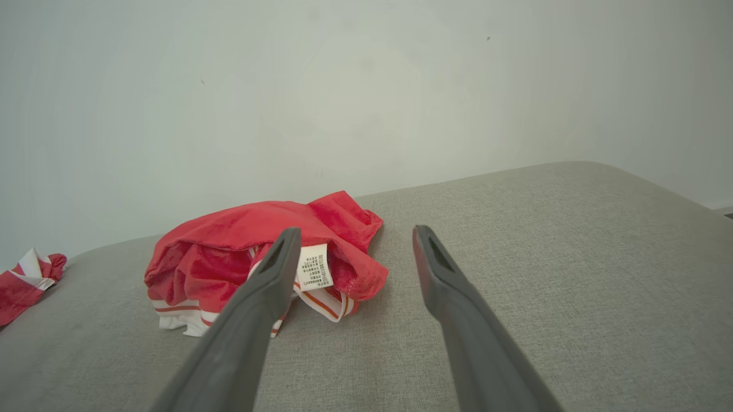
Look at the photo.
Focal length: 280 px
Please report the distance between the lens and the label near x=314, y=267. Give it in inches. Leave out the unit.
7.7

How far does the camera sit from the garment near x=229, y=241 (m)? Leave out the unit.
0.225

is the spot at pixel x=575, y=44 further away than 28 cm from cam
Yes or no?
Yes.

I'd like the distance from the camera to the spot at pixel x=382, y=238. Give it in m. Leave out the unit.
0.330

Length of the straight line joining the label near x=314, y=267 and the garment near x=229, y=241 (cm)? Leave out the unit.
8.2

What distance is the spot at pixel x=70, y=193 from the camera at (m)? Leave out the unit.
0.684

